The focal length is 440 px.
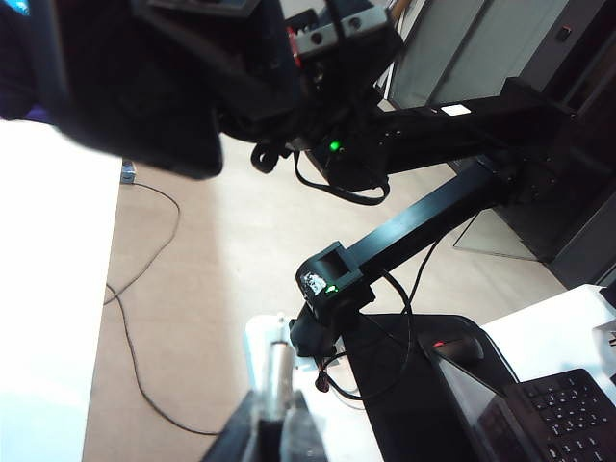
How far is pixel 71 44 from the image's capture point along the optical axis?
12.1 cm

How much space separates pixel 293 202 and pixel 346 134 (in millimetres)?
2069

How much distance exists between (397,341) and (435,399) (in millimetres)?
94

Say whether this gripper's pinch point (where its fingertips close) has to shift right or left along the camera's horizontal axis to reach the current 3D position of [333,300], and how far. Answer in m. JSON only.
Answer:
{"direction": "right", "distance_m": 0.028}

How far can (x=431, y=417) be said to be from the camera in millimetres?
560

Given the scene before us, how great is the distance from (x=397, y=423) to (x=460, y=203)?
0.275 metres

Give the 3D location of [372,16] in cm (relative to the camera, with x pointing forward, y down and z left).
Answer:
(22.2, -10.9, -2.8)

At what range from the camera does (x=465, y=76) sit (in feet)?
12.500

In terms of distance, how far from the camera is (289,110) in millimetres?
222

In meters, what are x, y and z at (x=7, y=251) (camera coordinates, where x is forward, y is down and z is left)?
(0.503, 0.022, 0.354)

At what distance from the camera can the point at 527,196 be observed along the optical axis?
506mm

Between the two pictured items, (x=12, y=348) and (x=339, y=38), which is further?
(x=12, y=348)

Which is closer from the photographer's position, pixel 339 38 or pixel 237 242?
pixel 339 38

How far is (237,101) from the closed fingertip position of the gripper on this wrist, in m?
0.156

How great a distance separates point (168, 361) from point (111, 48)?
1.341m

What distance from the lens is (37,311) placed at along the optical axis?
46.0 centimetres

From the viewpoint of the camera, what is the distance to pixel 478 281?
248.6 centimetres

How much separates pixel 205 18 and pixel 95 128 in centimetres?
9.2

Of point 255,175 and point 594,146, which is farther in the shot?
point 594,146

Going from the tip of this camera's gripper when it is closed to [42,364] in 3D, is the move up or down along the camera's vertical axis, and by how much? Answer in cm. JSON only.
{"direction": "down", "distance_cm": 8.9}

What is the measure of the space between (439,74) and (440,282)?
254.7 centimetres

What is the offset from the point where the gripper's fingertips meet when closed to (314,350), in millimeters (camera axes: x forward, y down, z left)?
(440, 107, -7)

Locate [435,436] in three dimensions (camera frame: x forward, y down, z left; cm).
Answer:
(53.9, 25.1, -14.6)

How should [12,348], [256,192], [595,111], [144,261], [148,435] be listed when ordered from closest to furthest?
[12,348] < [148,435] < [144,261] < [256,192] < [595,111]

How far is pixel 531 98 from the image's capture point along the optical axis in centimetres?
48.8

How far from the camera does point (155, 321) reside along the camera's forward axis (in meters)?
1.433

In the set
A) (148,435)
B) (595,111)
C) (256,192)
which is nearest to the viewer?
(148,435)
